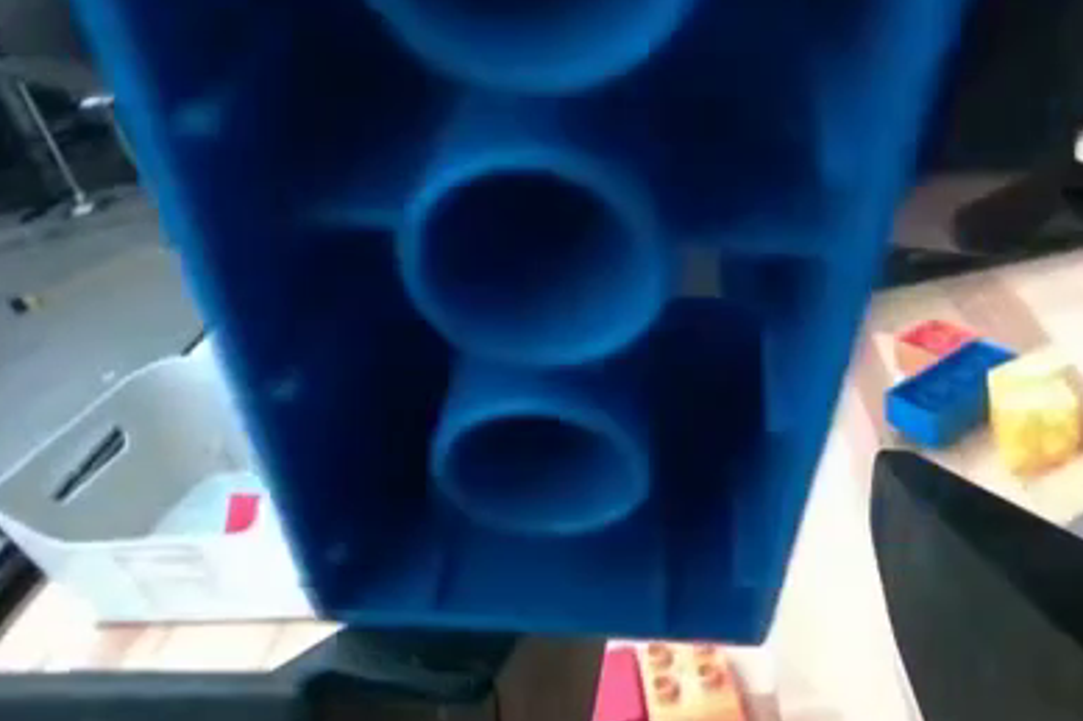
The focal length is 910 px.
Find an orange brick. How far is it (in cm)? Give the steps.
Pixel: (689, 680)
Edges: (650, 712), (741, 699)
Span in the image = √((741 − 650)² + (712 − 699)²) = 92 px
Actual span ≈ 3.2 cm
Depth = focal length × actual span ÷ span in the image = 910 × 3.2 ÷ 92 = 31.7 cm
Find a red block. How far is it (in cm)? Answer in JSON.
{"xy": [622, 711], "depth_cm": 31.4}
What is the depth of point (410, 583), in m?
0.066
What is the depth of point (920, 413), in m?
0.425
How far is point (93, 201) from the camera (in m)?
4.792
